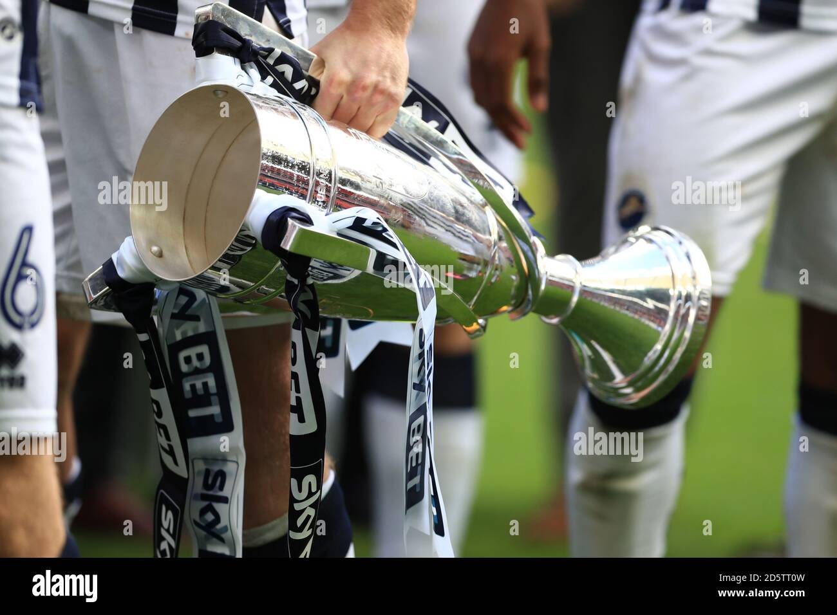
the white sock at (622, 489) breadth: 12 centimeters
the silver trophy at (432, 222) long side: 48 centimeters
